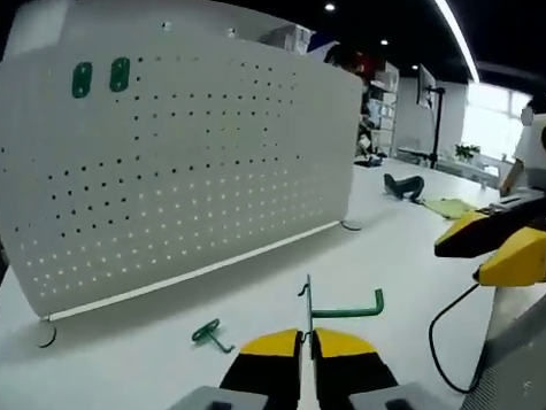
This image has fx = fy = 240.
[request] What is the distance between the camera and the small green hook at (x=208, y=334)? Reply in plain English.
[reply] I'd say 266 millimeters.
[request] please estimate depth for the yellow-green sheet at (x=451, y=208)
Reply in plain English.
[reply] The camera is 720 millimeters from the yellow-green sheet at (x=451, y=208).
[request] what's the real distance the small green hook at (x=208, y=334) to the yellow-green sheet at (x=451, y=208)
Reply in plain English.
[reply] About 879 millimeters.
